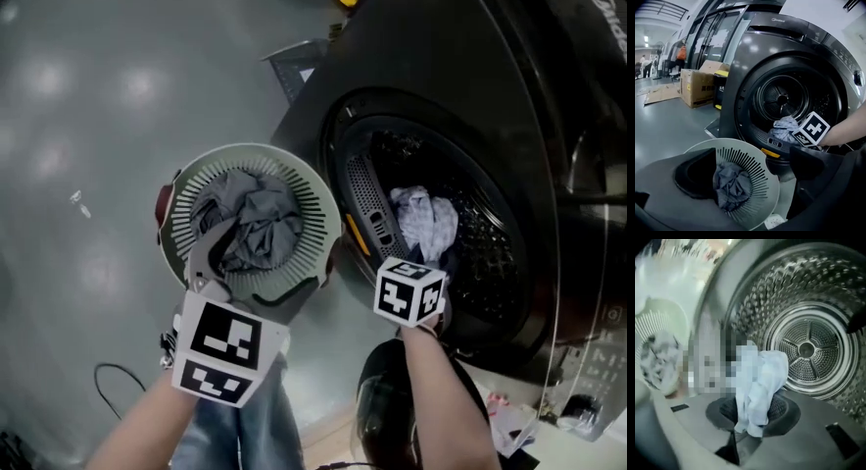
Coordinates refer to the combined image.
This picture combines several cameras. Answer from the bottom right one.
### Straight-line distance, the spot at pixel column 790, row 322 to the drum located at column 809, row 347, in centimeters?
19.9 centimetres.

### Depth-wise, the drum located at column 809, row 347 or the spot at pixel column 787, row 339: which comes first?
The drum located at column 809, row 347.

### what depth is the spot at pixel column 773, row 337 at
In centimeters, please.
45.3 centimetres.

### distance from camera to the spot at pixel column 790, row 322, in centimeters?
38.1 centimetres.

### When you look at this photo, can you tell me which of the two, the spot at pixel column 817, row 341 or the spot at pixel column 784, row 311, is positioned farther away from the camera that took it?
The spot at pixel column 784, row 311.

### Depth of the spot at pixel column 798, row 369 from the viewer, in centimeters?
35.4 centimetres.

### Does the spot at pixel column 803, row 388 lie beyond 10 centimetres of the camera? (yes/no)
Yes.

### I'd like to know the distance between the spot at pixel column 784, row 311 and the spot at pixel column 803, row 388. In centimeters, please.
49.1 centimetres.

